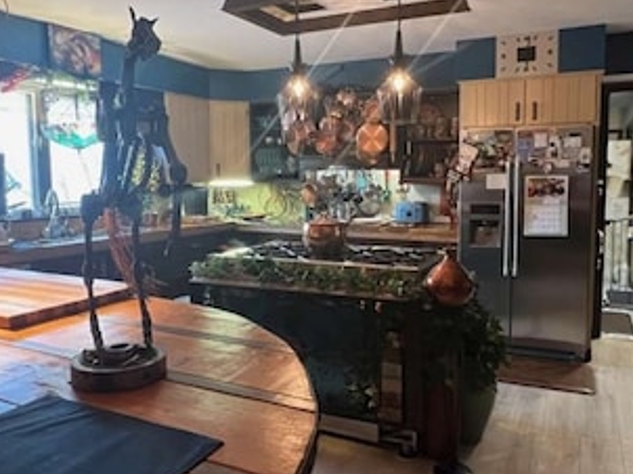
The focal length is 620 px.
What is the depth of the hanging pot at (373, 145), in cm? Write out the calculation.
Edge pixels: (373, 121), (373, 165)
Real span ≈ 29.7 cm
Span in pixels = 165 - 121 = 44 px
Distance from the camera = focal length × real span / span in pixels = 620 × 29.7 / 44 = 418.5 cm
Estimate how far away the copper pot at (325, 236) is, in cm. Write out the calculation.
Edge pixels: (303, 238), (346, 238)
Real span ≈ 21.6 cm
Span in pixels = 346 - 303 = 43 px
Distance from the camera = focal length × real span / span in pixels = 620 × 21.6 / 43 = 311.4 cm
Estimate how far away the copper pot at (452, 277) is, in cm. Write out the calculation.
Edge pixels: (440, 256), (468, 301)
Real span ≈ 22.0 cm
Span in pixels = √((468 - 440)² + (301 - 256)²) = 53 px
Distance from the camera = focal length × real span / span in pixels = 620 × 22.0 / 53 = 257.4 cm
